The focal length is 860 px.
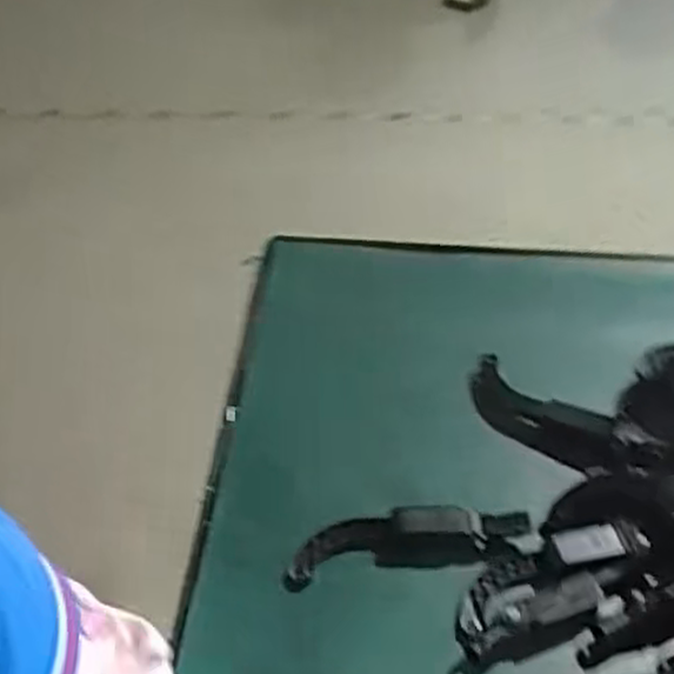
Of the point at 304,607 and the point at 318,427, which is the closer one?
the point at 304,607

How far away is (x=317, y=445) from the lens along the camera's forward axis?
71.5 centimetres

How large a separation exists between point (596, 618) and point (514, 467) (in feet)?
0.464

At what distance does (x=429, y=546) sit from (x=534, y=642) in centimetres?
10.5

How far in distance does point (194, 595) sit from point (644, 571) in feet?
1.118

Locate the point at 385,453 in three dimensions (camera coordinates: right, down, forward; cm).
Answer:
(4.0, 9.6, 70.7)

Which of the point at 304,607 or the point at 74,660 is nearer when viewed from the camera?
the point at 74,660

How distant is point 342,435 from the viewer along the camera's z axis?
720 mm

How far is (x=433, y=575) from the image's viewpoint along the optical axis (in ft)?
2.083

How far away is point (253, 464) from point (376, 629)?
0.176 meters

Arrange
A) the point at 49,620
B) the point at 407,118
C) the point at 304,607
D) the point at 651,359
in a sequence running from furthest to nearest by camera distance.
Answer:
the point at 407,118, the point at 651,359, the point at 304,607, the point at 49,620

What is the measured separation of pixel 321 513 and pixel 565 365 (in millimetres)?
330

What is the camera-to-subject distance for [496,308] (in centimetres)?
87.4

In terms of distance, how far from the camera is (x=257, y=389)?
757mm

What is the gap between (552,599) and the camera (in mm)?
586

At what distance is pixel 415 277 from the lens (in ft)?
2.839

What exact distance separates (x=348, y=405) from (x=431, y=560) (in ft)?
0.511

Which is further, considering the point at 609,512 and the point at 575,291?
the point at 575,291

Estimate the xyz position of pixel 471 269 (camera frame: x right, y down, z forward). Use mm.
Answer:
(138, -68, 886)

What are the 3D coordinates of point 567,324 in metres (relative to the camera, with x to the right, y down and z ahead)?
(0.232, -0.013, 0.859)

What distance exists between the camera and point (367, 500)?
68.1 cm

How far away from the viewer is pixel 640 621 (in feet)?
1.941

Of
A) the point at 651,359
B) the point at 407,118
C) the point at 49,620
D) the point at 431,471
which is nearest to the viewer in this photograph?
the point at 49,620
